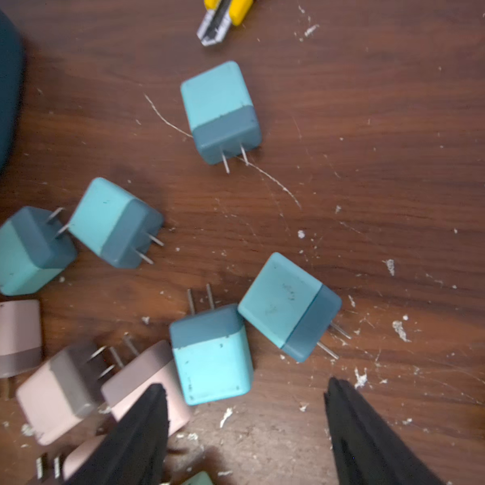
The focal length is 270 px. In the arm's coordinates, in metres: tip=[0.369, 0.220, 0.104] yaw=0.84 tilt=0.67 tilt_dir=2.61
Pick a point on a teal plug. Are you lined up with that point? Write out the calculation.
Teal plug: pixel (211, 361)
Spot straight below the gripper: (260, 351)
Gap right in the image ≈ -0.026 m
Gap up in the image ≈ -0.002 m
Image right, in the arm's axes = (cos(yaw), sin(yaw)) = (cos(0.84), sin(0.84)) = (0.667, 0.745)
Image up, in the arm's axes = (-sin(yaw), cos(yaw)) = (-0.745, 0.667)
Move = gap right × image right + gap up × image up = -0.026 × (0.667, 0.745) + (-0.002) × (-0.745, 0.667) = (-0.016, -0.021) m
Target = tip + move = (0.369, 0.220) + (-0.016, -0.021) = (0.353, 0.199) m
Distance to move = √((-0.016)² + (-0.021)²) = 0.026 m
Lined up (within 0.02 m)? 0.026 ≥ 0.02, so no
